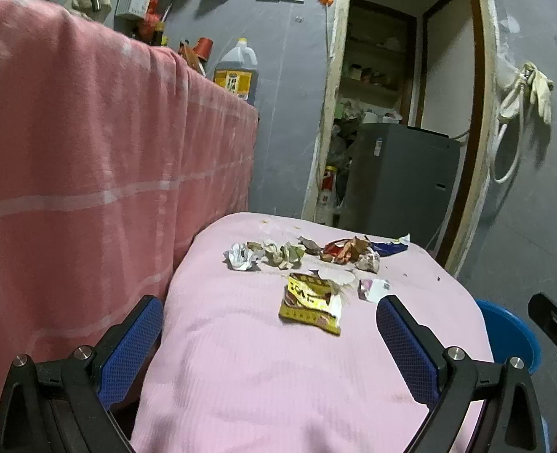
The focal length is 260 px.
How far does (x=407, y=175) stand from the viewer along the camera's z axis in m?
1.19

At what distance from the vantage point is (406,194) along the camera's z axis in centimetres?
121.9

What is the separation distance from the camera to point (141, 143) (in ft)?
0.60

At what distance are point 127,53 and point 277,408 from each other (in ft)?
0.90

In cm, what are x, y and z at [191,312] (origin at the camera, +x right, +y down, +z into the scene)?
(-8.7, 8.7, 24.0)

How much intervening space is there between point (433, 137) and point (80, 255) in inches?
56.84

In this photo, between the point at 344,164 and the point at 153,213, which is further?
the point at 344,164

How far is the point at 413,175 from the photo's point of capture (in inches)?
46.61

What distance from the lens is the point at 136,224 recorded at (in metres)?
0.20

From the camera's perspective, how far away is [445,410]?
0.04 meters

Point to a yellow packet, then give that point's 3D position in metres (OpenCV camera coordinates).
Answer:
(310, 304), at (0.033, 0.079, 0.252)

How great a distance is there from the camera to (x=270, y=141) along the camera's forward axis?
82.9 centimetres

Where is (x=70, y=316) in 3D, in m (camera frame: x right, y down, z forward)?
(-0.148, 0.066, 0.132)

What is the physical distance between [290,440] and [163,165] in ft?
0.84

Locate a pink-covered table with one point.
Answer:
(308,382)

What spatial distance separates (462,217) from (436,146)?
1.441 ft

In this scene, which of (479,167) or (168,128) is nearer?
(168,128)

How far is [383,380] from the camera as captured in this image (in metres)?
0.18

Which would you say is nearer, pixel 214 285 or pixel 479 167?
pixel 214 285
